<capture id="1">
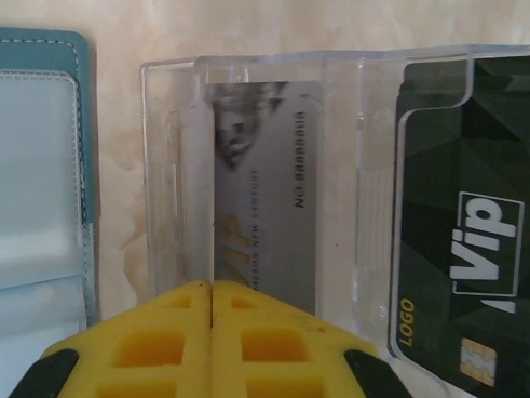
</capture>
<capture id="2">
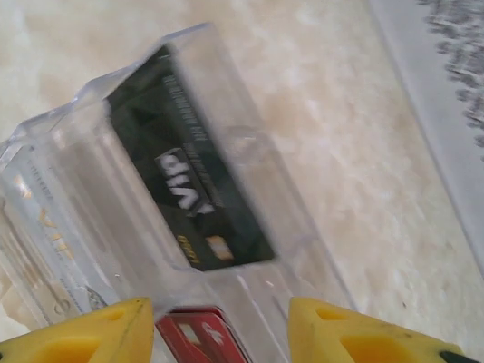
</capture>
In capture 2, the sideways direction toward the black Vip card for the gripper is left.
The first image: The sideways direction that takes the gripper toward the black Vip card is right.
